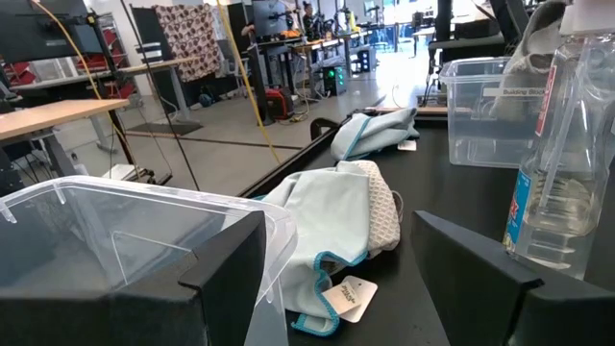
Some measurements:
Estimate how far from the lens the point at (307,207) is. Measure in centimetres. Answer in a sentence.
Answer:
The point at (307,207) is at a depth of 33.2 cm.
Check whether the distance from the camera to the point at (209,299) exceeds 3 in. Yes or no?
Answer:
no
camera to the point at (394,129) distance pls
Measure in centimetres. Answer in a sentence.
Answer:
The distance between the lens and the point at (394,129) is 61.6 cm.
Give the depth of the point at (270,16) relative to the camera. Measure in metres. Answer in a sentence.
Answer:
The point at (270,16) lies at roughly 3.488 m from the camera.
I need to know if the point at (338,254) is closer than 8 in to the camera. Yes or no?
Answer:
no
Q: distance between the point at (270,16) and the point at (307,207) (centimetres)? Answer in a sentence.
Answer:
The distance of the point at (270,16) from the point at (307,207) is about 367.4 cm.
